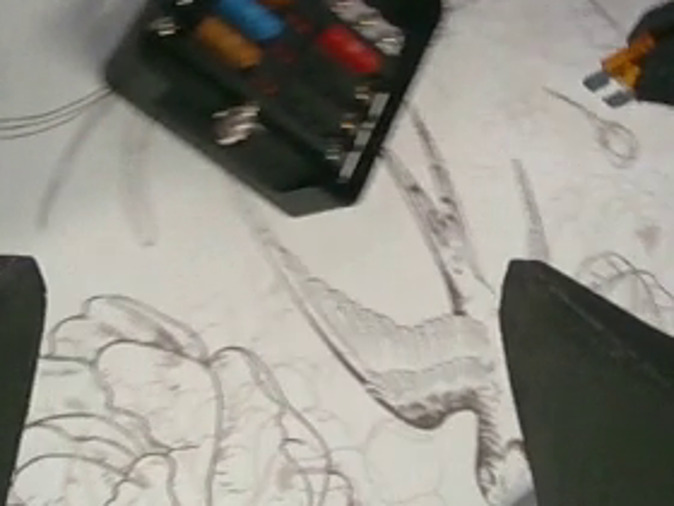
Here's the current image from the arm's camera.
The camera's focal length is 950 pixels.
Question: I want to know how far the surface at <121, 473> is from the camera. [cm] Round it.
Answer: around 28 cm

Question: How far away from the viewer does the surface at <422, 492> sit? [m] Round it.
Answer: around 0.34 m

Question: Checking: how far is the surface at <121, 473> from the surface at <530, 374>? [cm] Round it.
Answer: around 18 cm

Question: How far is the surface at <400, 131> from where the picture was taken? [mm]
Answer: around 347 mm

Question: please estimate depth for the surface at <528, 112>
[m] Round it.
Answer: around 0.38 m

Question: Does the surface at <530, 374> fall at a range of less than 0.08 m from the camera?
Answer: no

